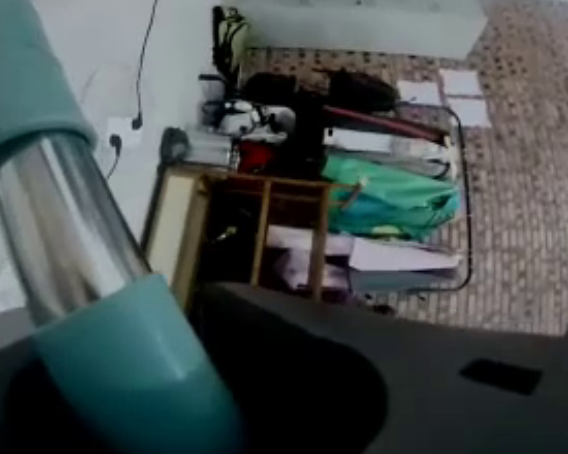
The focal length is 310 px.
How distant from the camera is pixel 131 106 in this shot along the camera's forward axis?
2.921 feet

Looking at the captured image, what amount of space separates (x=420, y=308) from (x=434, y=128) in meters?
1.01

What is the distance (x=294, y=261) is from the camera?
1.57 metres

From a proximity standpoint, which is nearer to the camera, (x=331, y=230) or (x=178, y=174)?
(x=178, y=174)

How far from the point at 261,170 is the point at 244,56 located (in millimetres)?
1183

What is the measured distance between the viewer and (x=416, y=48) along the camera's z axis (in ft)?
7.42

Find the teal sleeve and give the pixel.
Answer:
(124, 370)

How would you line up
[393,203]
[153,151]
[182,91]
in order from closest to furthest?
[153,151] < [182,91] < [393,203]

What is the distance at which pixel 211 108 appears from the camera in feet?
5.73

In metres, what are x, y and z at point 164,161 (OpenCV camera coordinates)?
(-0.498, -0.263, 1.240)

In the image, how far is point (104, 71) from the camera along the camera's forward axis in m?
0.69

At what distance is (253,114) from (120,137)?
3.272ft

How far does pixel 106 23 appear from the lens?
645 mm

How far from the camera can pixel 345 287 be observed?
1572mm

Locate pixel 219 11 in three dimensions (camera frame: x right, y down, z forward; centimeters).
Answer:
(-34.9, -143.4, 174.0)

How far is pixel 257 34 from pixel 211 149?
4.742 ft

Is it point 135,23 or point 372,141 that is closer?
point 135,23

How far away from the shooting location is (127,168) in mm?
942
